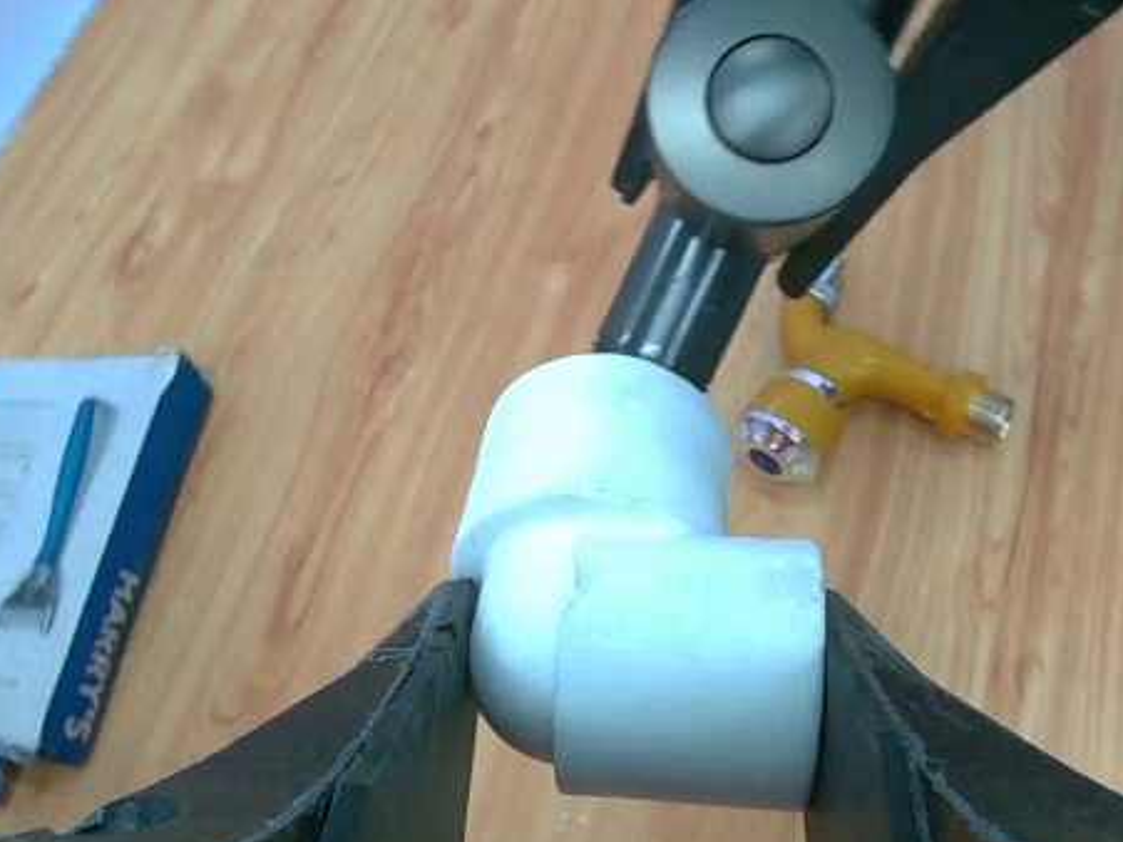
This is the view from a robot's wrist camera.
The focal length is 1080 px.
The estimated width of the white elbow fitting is 5 centimeters.
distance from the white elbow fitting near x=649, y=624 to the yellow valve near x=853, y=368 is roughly 32 centimeters
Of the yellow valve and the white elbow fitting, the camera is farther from the yellow valve.
